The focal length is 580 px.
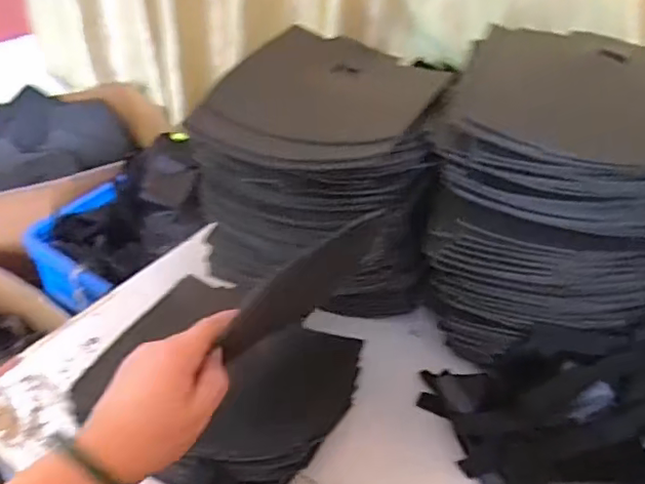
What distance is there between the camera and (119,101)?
148.5cm

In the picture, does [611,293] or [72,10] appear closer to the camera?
[611,293]

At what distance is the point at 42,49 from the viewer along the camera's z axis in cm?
161.8

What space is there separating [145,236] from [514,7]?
71.5cm

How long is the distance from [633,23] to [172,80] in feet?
2.985

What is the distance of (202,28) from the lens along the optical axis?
1238mm

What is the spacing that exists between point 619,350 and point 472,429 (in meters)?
0.161

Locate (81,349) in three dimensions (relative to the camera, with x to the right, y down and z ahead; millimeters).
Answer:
(-266, 118, 645)

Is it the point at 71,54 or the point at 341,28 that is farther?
the point at 71,54

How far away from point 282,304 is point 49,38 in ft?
4.310

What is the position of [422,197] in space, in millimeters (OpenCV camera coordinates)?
(109, -49, 635)

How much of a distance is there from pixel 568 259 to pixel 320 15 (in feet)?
2.247

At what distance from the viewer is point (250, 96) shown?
0.644 metres

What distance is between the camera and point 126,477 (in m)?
0.349

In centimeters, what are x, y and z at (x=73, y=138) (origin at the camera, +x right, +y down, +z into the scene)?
(-61.2, -25.3, 143.4)

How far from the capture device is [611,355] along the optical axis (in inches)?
22.17

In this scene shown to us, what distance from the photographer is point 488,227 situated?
56.1cm

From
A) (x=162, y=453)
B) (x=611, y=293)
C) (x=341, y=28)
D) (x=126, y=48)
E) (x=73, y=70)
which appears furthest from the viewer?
(x=73, y=70)

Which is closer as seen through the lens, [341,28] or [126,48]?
[341,28]

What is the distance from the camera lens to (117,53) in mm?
1470

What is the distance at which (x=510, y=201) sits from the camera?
54.1 cm

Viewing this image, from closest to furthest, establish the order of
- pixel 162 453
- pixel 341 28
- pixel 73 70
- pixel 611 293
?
pixel 162 453
pixel 611 293
pixel 341 28
pixel 73 70

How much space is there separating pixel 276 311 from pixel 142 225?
0.498m
